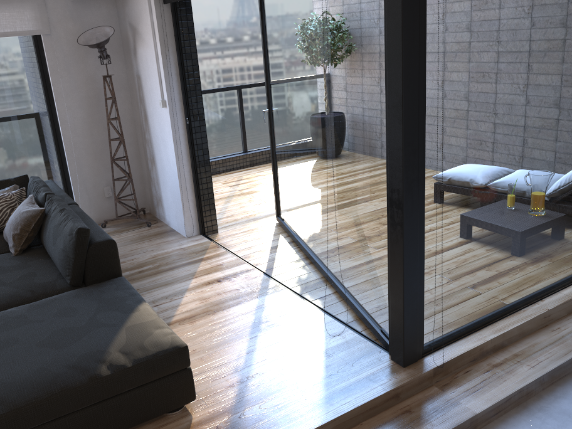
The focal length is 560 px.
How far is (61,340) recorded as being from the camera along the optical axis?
2.59m

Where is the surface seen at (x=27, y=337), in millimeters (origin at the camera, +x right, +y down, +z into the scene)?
(-1241, 588, 2647)

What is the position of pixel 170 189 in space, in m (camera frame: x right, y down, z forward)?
(-1.04, -0.22, 4.96)

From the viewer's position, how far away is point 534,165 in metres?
3.11

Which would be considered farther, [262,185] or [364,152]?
[262,185]

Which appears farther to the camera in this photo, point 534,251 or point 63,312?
point 534,251

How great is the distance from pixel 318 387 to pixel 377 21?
69.9 inches

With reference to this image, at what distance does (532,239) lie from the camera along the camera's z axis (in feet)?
10.7

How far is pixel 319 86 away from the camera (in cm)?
351

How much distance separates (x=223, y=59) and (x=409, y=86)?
134 feet

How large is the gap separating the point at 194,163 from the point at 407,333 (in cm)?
263

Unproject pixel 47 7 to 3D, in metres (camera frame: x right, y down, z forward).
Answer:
(-2.05, -1.78, 4.76)

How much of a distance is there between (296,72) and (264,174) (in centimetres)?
310

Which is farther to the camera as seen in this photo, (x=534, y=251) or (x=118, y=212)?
(x=118, y=212)

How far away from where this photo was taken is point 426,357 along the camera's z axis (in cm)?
292

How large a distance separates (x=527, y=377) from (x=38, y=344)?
95.2 inches

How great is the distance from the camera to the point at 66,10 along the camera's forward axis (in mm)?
4849

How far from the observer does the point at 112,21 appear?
507 centimetres

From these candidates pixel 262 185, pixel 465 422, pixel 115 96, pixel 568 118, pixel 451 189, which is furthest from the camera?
pixel 262 185

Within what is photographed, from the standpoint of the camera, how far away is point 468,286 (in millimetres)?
3046

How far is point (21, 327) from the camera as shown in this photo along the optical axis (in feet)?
9.04

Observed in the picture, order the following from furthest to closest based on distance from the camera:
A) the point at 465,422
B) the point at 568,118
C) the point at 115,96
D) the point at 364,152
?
the point at 115,96, the point at 568,118, the point at 364,152, the point at 465,422

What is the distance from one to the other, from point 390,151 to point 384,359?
1.12 metres
